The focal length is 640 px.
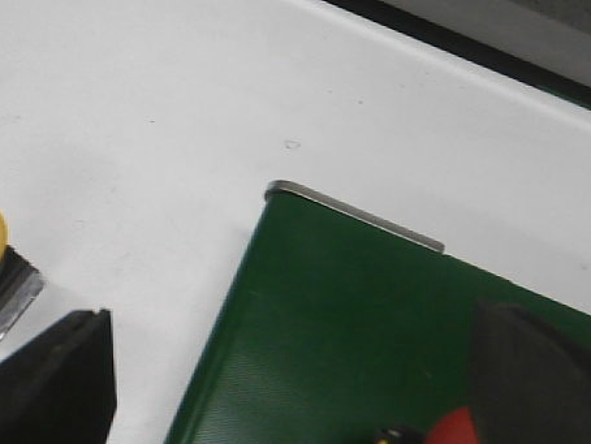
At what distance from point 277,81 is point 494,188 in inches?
5.74

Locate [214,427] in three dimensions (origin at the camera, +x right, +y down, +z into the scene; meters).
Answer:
(-0.029, 0.074, 0.232)

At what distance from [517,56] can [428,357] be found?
24.7 centimetres

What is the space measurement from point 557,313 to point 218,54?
24.4 centimetres

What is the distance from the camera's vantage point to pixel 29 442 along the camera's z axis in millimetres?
83

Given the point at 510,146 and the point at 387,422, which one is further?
the point at 510,146

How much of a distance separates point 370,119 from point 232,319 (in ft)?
0.607

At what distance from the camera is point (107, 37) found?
1.262 feet

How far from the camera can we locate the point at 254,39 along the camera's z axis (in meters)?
0.403

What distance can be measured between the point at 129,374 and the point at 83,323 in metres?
0.207

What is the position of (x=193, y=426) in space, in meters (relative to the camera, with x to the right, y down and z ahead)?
(-0.037, 0.073, 0.232)

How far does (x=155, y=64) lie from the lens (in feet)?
1.253

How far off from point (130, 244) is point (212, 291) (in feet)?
0.161

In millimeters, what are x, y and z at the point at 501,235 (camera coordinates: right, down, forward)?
(119, 7, 369)

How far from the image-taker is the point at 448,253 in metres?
0.358

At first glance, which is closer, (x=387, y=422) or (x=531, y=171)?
(x=387, y=422)

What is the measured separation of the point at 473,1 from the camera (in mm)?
388

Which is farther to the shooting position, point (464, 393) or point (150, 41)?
point (150, 41)

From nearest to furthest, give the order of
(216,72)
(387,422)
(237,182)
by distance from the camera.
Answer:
(387,422)
(237,182)
(216,72)

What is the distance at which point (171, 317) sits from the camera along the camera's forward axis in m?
0.317

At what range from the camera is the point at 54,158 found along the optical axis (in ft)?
1.127

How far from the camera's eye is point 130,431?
290 mm

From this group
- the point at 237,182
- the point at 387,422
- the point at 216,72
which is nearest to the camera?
the point at 387,422
